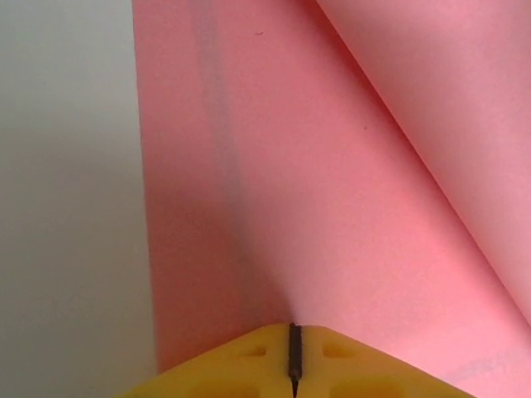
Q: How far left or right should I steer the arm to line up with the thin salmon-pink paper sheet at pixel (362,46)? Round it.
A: right: 1 cm
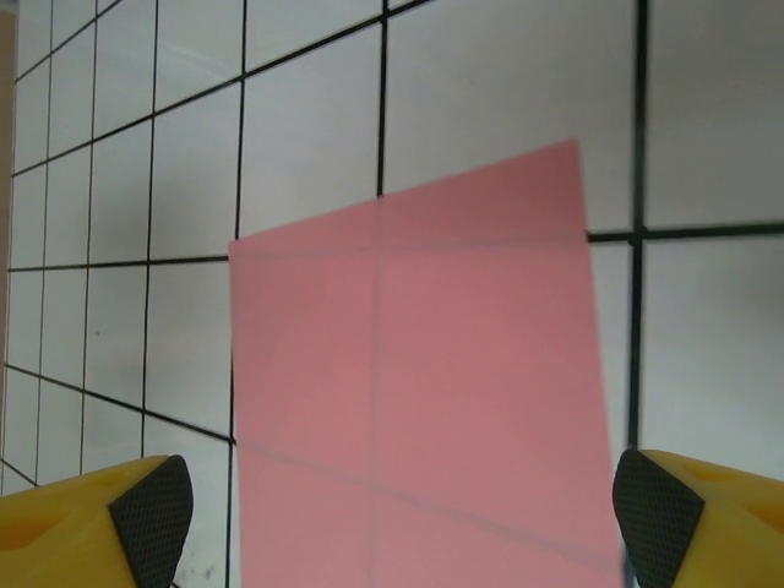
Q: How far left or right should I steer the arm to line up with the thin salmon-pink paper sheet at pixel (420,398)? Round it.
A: right: 1 cm
